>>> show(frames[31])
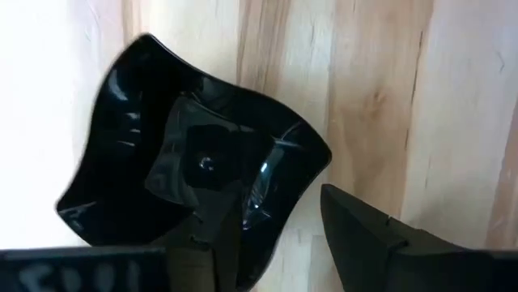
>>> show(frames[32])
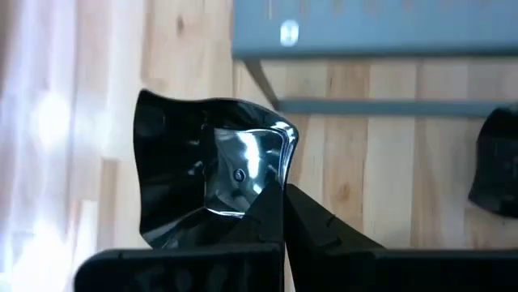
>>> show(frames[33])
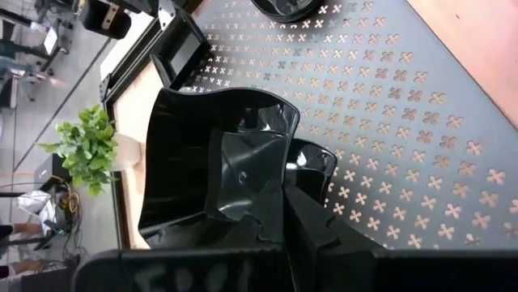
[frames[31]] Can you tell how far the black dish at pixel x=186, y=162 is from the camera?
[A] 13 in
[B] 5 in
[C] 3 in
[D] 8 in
[B] 5 in

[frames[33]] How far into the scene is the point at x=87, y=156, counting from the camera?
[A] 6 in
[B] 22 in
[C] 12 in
[B] 22 in

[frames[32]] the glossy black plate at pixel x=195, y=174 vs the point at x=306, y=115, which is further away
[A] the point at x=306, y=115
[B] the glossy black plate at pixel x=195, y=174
[A] the point at x=306, y=115

